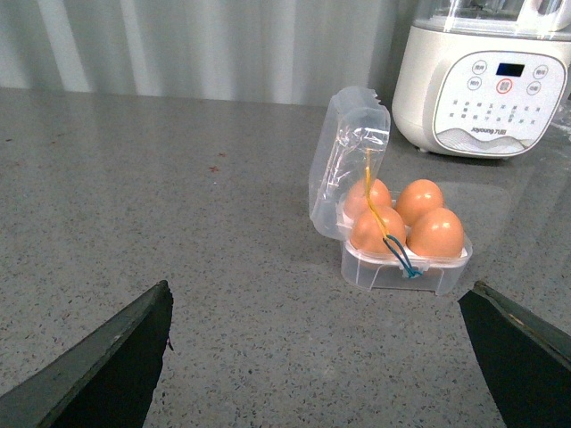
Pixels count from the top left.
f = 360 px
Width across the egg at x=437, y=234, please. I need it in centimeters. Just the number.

3.8

